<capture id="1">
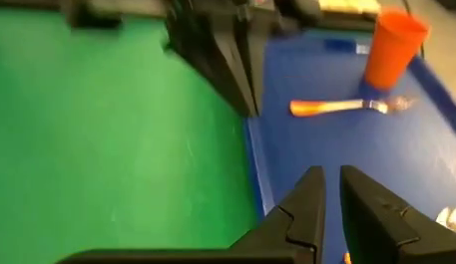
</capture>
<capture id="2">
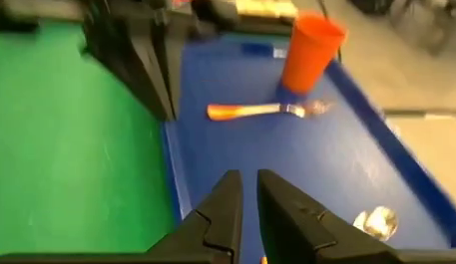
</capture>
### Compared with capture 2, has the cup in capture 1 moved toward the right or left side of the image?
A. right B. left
A

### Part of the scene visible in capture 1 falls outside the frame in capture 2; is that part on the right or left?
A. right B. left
B

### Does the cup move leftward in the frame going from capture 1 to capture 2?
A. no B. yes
B

